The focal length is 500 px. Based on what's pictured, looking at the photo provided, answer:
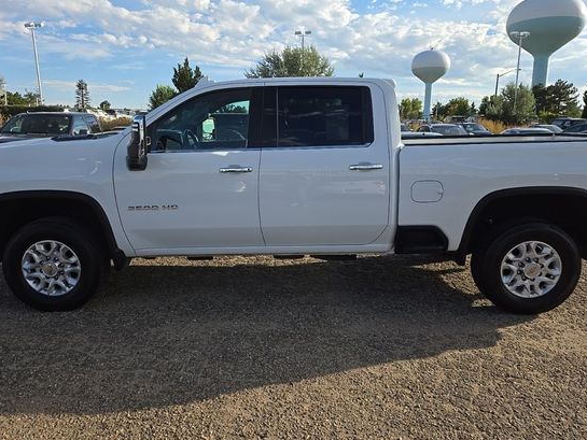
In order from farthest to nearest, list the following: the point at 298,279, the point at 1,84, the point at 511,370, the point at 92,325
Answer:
the point at 1,84 → the point at 298,279 → the point at 92,325 → the point at 511,370

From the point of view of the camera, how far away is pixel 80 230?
4447 mm

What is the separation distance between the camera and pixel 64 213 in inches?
182

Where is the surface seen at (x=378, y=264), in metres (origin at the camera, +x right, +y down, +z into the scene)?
(1.02, 0.53, 6.07)

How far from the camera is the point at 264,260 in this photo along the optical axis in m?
6.14

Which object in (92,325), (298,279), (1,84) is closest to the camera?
(92,325)

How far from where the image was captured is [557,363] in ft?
12.0

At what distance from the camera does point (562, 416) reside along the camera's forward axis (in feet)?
9.87

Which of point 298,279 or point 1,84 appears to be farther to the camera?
point 1,84

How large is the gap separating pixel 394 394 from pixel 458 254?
176cm

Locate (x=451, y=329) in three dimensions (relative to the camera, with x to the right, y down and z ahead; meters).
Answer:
(1.31, 0.91, 4.22)

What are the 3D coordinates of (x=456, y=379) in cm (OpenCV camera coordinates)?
(109, 107, 343)

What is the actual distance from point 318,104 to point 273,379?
2353mm

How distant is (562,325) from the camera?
432 centimetres

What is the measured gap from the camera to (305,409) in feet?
10.1

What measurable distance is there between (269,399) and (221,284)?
7.35ft

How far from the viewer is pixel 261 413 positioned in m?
3.03

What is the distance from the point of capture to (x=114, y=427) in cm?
288

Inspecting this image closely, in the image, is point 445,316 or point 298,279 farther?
point 298,279

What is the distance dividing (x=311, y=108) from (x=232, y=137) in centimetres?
75

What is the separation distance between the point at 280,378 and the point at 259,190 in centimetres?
159

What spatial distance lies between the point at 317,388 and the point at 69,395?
157 centimetres

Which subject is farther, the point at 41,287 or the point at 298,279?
the point at 298,279
